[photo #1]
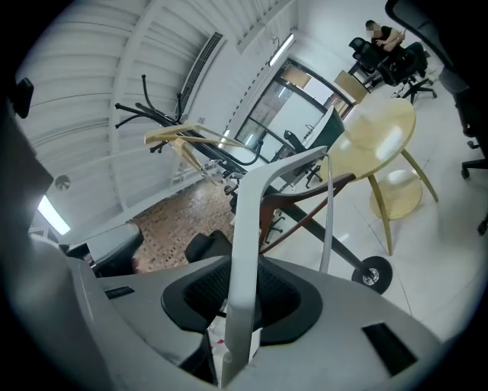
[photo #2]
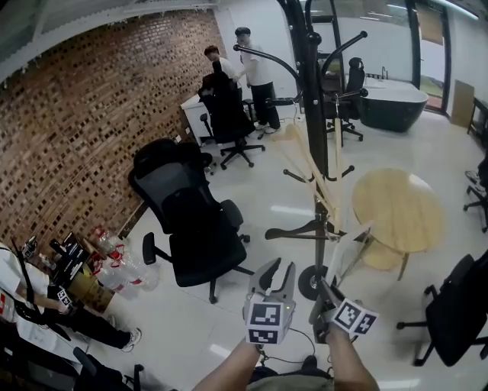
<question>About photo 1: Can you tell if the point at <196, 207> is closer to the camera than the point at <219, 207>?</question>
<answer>Yes</answer>
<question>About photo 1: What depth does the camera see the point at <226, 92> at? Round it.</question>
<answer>Approx. 3.3 m</answer>
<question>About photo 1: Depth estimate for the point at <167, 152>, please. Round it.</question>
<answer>Approx. 3.1 m</answer>
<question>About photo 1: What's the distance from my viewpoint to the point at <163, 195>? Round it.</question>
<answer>Approx. 3.5 m</answer>
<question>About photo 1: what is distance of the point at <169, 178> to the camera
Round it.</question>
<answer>Approx. 3.9 m</answer>
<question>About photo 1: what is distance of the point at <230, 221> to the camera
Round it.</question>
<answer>Approx. 4.4 m</answer>
